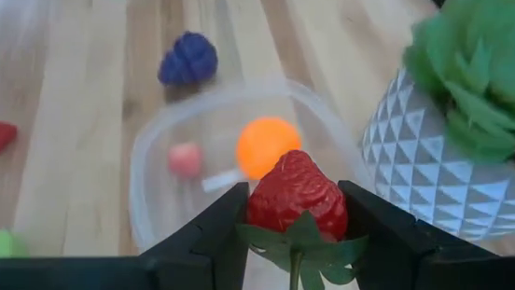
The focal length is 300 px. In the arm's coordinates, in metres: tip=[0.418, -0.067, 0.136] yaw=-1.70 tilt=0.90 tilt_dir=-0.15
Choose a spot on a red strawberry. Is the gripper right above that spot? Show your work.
Red strawberry: at (297, 195)
Going straight down, the gripper lands at: (294, 192)
Error right in the image ≈ -0.002 m
Error up in the image ≈ -0.009 m
Image right, in the arm's axes = (cos(yaw), sin(yaw)) = (cos(-1.70), sin(-1.70)) = (-0.129, -0.992)
Image up, in the arm's axes = (-sin(yaw), cos(yaw)) = (0.992, -0.129)
Move = error right * image right + error up * image up = -0.002 * (-0.129, -0.992) + (-0.009) * (0.992, -0.129) = (-0.009, 0.003) m
New position = tip + move = (0.418, -0.067) + (-0.009, 0.003) = (0.409, -0.064) m
Distance to move = sqrt((-0.009)^2 + 0.003^2) = 0.009 m
Lined up (within 0.02 m)? 0.009 < 0.02, so yes
